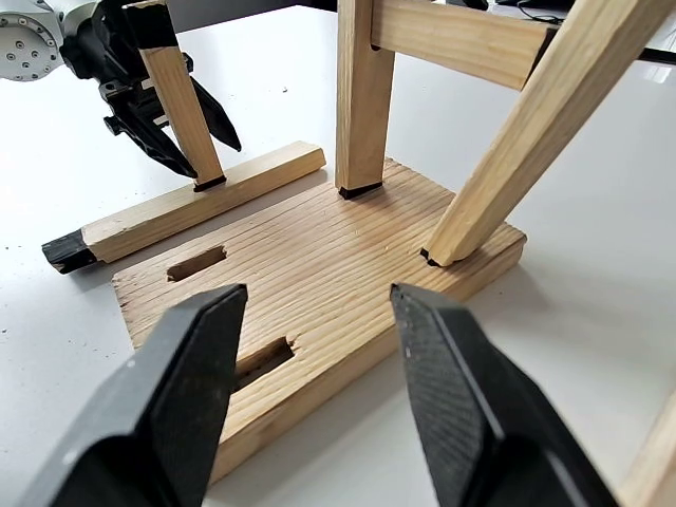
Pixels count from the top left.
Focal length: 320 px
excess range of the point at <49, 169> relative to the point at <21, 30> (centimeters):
9.2
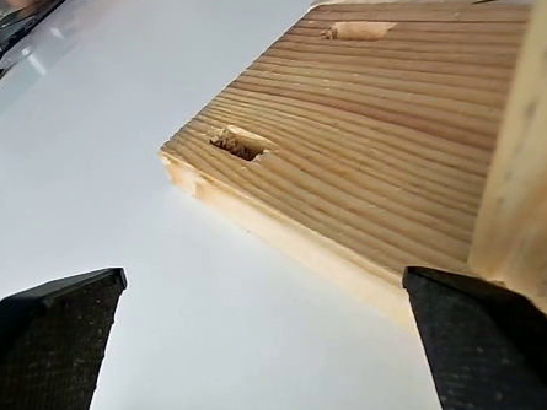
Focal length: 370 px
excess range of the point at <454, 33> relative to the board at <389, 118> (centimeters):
2.5
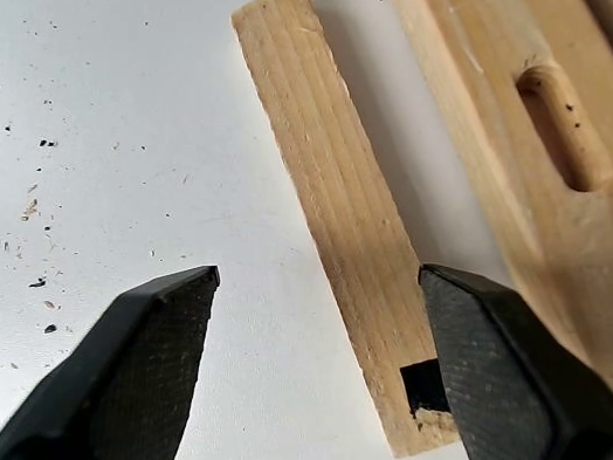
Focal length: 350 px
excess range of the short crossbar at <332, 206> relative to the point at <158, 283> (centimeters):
3.4
